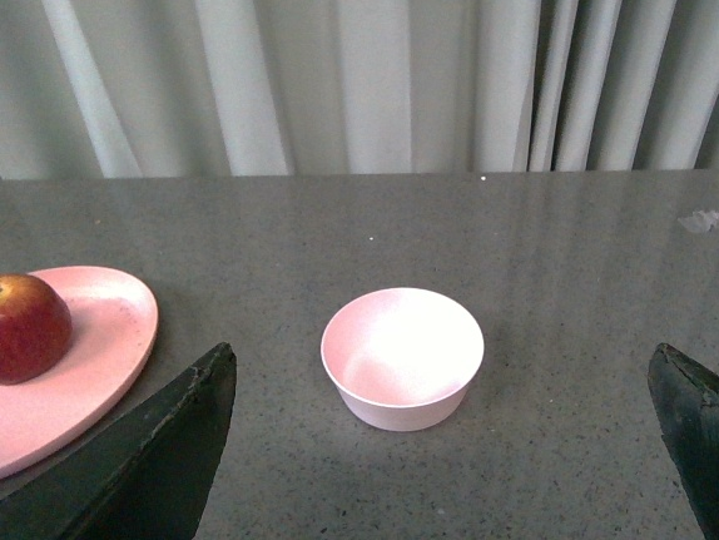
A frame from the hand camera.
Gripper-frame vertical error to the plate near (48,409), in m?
For the arm to point straight at the plate near (48,409), its up/down shift in the gripper frame is 0.222 m down.
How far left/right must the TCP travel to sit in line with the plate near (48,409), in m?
It comes to 0.273 m to the left.
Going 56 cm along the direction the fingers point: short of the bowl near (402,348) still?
no
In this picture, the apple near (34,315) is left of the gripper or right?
From what I can see, left.
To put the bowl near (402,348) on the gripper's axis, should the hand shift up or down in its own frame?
In gripper coordinates, pointing straight at the bowl near (402,348) requires the gripper to move down.
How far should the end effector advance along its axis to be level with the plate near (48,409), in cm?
18.2 cm or so.
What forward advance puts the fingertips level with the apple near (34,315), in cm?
Around 23.2 cm forward.
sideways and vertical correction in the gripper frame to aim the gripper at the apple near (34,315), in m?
You'd move 0.298 m to the left and 0.172 m down.
